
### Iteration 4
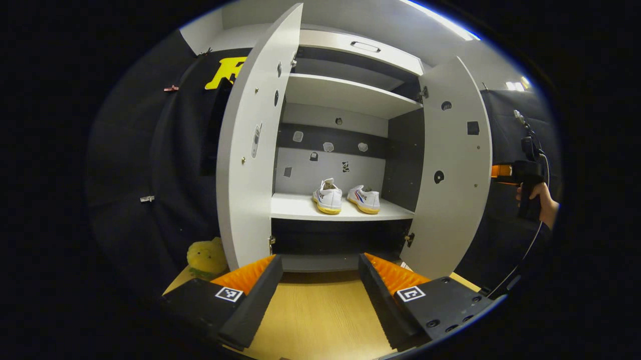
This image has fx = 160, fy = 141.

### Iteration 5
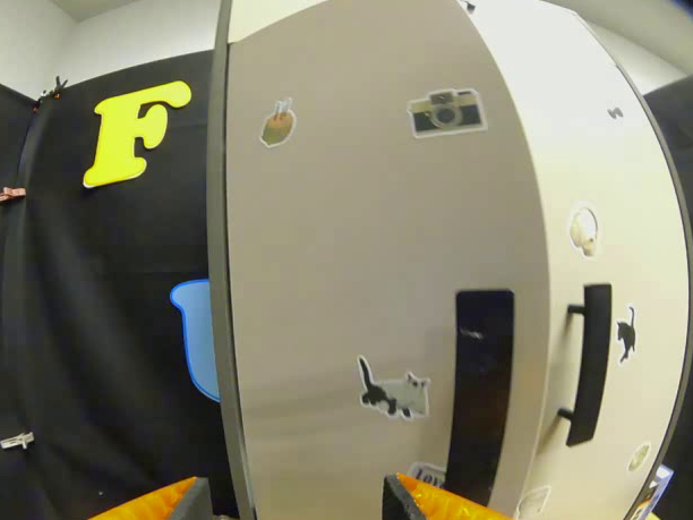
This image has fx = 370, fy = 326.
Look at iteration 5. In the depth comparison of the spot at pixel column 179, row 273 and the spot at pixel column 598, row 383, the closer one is the spot at pixel column 598, row 383.
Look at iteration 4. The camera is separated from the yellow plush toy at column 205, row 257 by 398 mm.
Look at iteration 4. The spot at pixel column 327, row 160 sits 674 mm from the camera.
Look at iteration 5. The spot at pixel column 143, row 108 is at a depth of 761 mm.
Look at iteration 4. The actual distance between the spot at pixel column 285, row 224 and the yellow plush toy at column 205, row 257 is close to 382 mm.
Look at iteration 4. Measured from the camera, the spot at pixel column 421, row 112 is 454 mm away.
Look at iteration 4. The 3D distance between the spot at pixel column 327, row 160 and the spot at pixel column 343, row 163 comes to 74 mm.
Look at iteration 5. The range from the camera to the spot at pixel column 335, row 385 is 253 mm.
